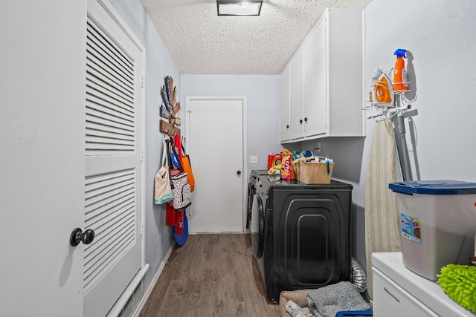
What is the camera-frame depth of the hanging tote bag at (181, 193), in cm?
223.4
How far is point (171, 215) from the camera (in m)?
2.383
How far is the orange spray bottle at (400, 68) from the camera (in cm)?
130.8
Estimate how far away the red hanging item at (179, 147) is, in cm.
266.2
